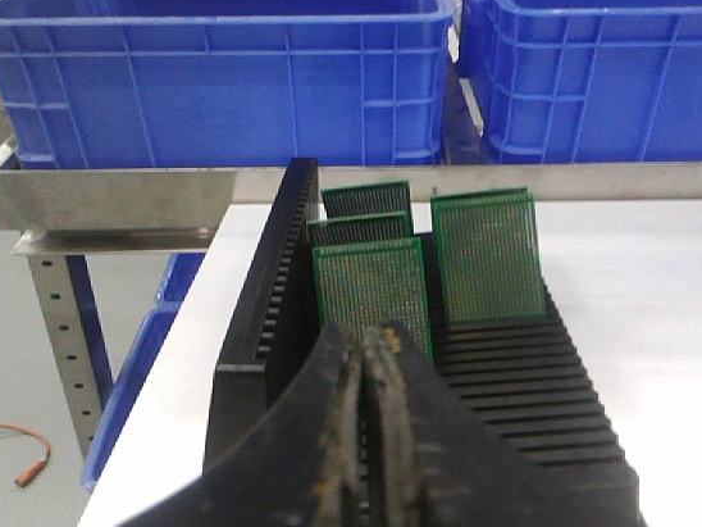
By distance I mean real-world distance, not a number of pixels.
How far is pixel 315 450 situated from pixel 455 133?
1.967ft

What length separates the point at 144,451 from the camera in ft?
1.14

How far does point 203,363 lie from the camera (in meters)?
0.41

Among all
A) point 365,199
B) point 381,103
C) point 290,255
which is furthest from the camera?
point 381,103

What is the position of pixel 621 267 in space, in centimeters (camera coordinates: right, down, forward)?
(21.6, 0.3, 50.1)

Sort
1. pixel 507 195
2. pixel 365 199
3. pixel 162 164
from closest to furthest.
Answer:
pixel 507 195 < pixel 365 199 < pixel 162 164

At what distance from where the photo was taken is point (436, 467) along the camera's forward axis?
0.232ft

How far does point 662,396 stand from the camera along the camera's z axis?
37.4 cm

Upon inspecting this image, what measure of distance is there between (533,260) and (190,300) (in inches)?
9.80

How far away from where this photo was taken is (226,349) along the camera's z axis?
26.6cm

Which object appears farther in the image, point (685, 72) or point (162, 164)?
point (162, 164)

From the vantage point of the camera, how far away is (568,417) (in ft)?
1.03

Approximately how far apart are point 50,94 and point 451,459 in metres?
0.59

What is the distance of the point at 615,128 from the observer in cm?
58.0

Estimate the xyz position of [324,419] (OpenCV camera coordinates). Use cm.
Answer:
(-0.3, 2.1, 8.6)

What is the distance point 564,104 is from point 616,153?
7.9 centimetres

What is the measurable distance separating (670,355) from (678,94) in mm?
275

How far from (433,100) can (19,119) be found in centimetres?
38.1

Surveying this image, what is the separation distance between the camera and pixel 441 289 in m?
0.42

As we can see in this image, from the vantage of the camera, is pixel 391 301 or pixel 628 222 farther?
pixel 628 222

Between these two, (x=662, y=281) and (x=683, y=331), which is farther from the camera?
(x=662, y=281)

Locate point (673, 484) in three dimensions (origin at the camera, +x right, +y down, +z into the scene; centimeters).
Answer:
(16.0, 10.9, 32.1)

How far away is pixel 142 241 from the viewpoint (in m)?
0.65
